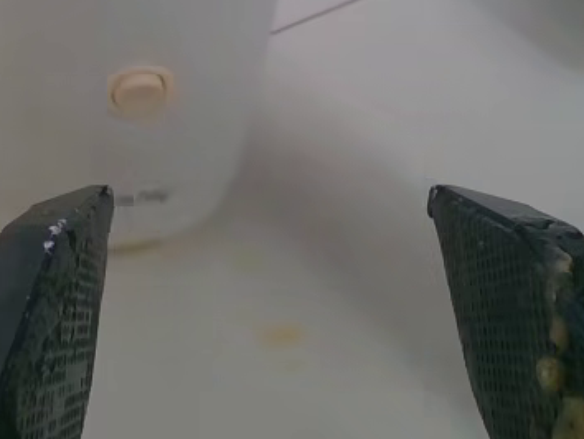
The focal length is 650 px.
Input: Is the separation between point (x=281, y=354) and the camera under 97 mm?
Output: No
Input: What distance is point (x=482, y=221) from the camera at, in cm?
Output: 9.0 cm
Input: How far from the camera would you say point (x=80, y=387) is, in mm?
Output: 79 mm
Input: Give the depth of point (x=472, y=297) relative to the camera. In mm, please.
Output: 94 mm
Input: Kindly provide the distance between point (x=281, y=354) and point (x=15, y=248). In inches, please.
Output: 6.0 in
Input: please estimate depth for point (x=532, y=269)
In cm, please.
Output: 7.7 cm
